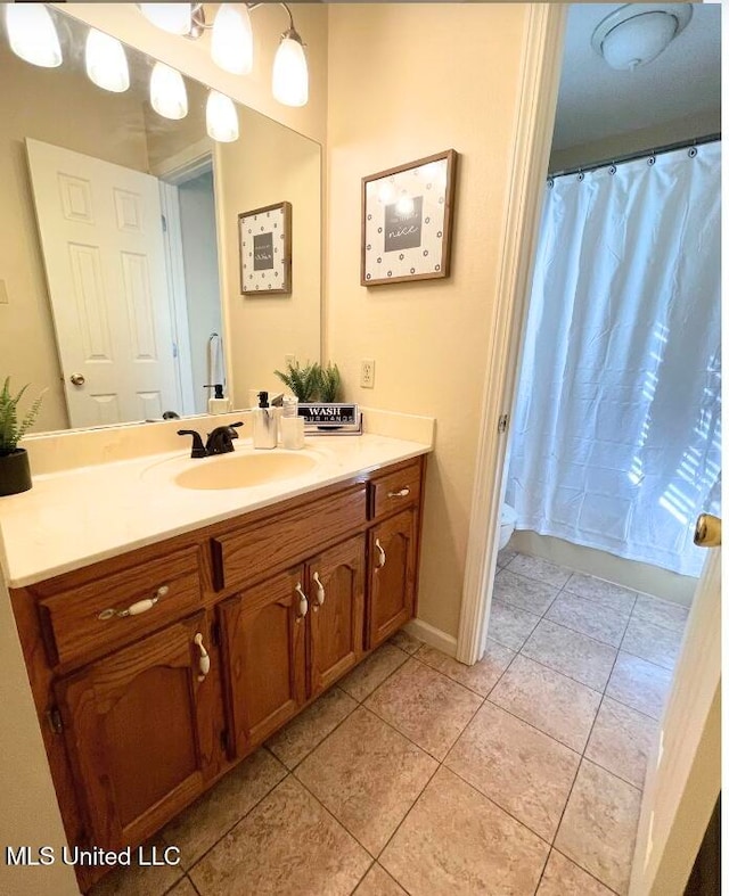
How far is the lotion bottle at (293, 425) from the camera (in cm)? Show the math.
Edges: (292, 395), (291, 449)
True size ≈ 18.3 cm
Size in the image = √((292 − 291)² + (449 − 395)²) = 54 px
Focal length ≈ 440 px
Depth = focal length × true size ÷ size in the image = 440 × 18.3 ÷ 54 = 149.1 cm
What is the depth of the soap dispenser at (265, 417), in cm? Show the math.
Edges: (265, 391), (264, 449)
True size ≈ 19.8 cm
Size in the image = √((265 − 264)² + (449 − 391)²) = 58 px
Depth = focal length × true size ÷ size in the image = 440 × 19.8 ÷ 58 = 150.2 cm
